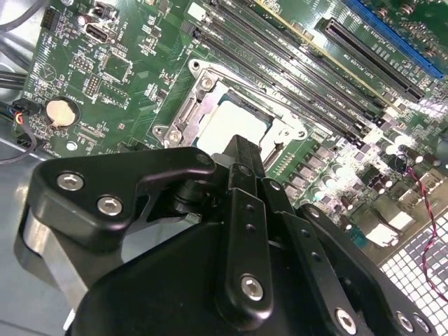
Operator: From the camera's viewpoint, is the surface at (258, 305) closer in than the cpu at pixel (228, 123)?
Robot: yes
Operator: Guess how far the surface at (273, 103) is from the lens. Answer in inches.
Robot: 8.0 in
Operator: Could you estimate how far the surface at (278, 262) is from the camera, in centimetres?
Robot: 8.8 cm
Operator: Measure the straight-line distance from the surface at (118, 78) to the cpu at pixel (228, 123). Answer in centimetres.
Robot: 8.4 cm
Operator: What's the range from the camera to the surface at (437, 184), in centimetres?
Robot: 22.2 cm
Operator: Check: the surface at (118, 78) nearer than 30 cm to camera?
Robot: yes
